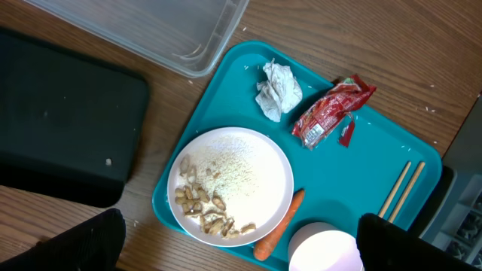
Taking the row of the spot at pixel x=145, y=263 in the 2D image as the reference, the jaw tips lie above it.
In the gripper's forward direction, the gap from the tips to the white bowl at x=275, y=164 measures 24.4 centimeters.
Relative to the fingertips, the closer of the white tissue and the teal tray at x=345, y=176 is the white tissue.
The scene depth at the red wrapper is 35.3 centimeters.
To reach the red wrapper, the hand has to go right.
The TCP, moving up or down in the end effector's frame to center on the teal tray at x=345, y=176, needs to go 16.4 centimeters down.
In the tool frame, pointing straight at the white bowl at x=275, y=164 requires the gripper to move down.
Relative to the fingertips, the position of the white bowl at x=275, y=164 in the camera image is higher.
